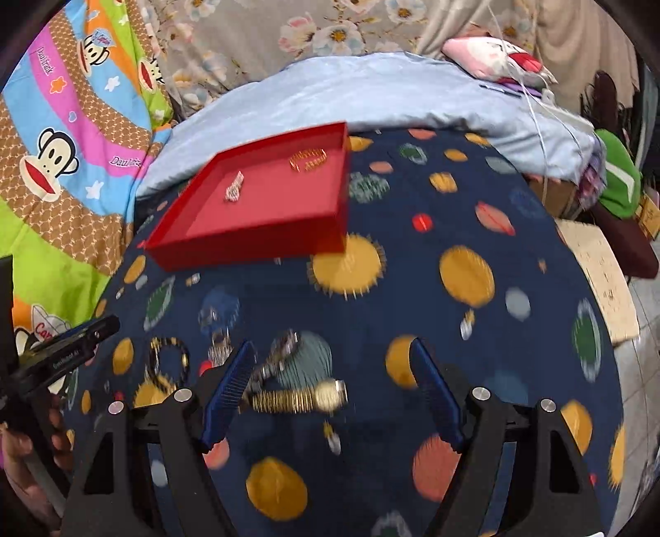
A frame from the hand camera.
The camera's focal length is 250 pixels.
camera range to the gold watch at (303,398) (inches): 6.6
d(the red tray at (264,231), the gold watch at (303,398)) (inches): 5.6
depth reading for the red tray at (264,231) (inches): 8.6
